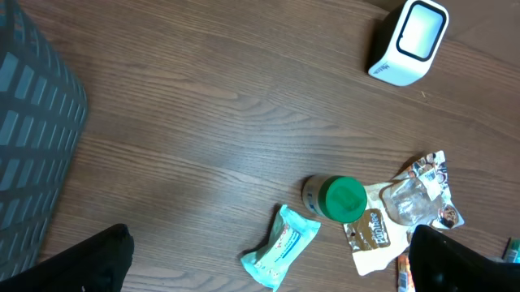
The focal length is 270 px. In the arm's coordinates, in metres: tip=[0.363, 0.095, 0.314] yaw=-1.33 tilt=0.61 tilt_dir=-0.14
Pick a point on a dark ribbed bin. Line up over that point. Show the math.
Dark ribbed bin: pixel (44, 110)
Where the gripper would land: (206, 188)
Gap right in the image ≈ -0.164 m
Gap up in the image ≈ 0.082 m
Image right, in the arm's axes = (cos(yaw), sin(yaw)) = (cos(-1.33), sin(-1.33)) = (0.238, -0.971)
Image up, in the arm's axes = (-sin(yaw), cos(yaw)) = (0.971, 0.238)
Move = gap right * image right + gap up * image up = -0.164 * (0.238, -0.971) + 0.082 * (0.971, 0.238) = (0.041, 0.179) m
New position = tip + move = (0.363, 0.095) + (0.041, 0.179) = (0.404, 0.274) m
Distance to move = sqrt(0.041^2 + 0.179^2) = 0.184 m
Lined up already (within 0.02 m)? 0.184 >= 0.02, so no
